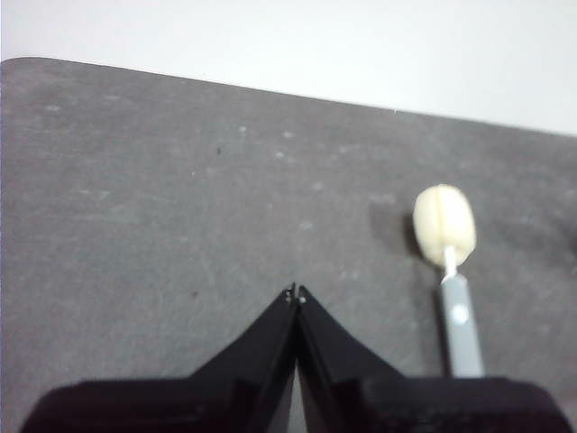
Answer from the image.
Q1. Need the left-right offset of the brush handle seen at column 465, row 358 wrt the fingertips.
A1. 114 mm to the right

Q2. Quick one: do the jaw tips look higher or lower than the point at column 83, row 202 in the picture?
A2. lower

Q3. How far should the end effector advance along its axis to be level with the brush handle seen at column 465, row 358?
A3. 111 mm

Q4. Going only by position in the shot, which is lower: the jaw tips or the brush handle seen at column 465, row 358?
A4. the brush handle seen at column 465, row 358

